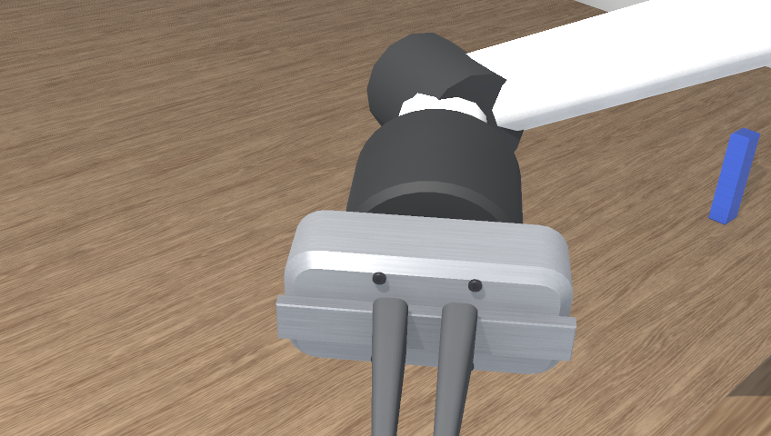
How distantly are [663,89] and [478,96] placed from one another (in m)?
0.09

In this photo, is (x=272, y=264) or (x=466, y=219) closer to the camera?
(x=466, y=219)

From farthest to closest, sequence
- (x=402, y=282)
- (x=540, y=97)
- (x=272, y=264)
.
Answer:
1. (x=272, y=264)
2. (x=540, y=97)
3. (x=402, y=282)

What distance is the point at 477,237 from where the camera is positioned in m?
0.35

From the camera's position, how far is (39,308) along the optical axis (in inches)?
74.17

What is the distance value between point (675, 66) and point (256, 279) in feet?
5.42

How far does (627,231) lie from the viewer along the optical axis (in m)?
2.35

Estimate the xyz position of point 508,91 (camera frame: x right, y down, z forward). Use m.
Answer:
(0.059, -0.061, 0.462)

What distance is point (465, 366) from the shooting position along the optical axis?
318mm

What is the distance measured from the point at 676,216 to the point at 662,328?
1.763 ft

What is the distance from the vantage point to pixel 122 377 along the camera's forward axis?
171.8 centimetres

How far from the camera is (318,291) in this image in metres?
0.35

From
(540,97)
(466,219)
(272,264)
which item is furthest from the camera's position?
(272,264)

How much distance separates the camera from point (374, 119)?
2.85 m

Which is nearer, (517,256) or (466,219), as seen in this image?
(517,256)

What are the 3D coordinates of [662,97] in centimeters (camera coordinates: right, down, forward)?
(92.2, -40.1, 321.0)

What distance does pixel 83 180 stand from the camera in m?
2.37

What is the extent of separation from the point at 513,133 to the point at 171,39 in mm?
3036

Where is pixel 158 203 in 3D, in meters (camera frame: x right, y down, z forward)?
(-0.540, -0.034, 2.295)

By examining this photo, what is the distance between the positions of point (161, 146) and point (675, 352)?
1.42 metres

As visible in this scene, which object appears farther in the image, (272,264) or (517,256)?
(272,264)

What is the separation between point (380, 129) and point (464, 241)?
0.09 metres

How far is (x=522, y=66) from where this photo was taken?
460 mm
